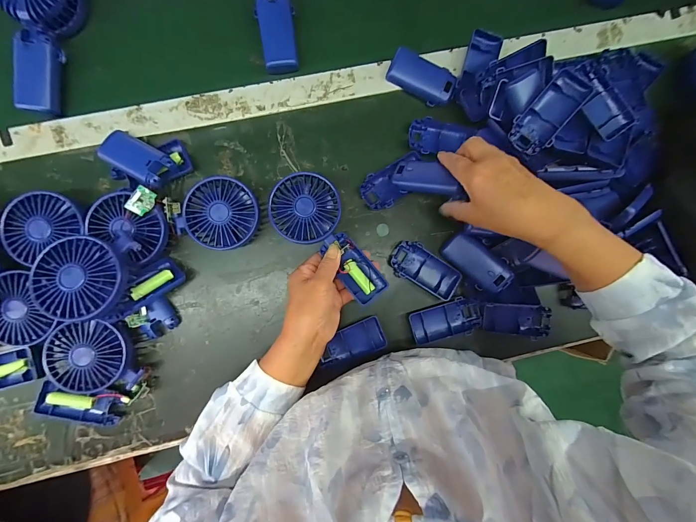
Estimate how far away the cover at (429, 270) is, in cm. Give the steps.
Opposite edges: (392, 251), (457, 287)
True size ≈ 10.3 cm
Apparent size = √((457 − 392)² + (287 − 251)²) = 74 px
Focal length ≈ 320 px
Distance = focal length × true size ÷ apparent size = 320 × 10.3 ÷ 74 = 44.5 cm
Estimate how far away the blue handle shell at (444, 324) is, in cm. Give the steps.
Opposite edges: (410, 329), (480, 310)
True size ≈ 10.0 cm
Apparent size = √((480 − 410)² + (329 − 310)²) = 73 px
Distance = focal length × true size ÷ apparent size = 320 × 10.0 ÷ 73 = 43.8 cm
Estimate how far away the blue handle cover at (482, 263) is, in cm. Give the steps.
Opposite edges: (449, 238), (506, 287)
True size ≈ 10.0 cm
Apparent size = √((506 − 449)² + (287 − 238)²) = 75 px
Distance = focal length × true size ÷ apparent size = 320 × 10.0 ÷ 75 = 42.7 cm
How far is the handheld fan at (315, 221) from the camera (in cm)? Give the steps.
Opposite edges: (289, 175), (364, 304)
True size ≈ 18.7 cm
Apparent size = √((364 − 289)² + (304 − 175)²) = 149 px
Distance = focal length × true size ÷ apparent size = 320 × 18.7 ÷ 149 = 40.2 cm
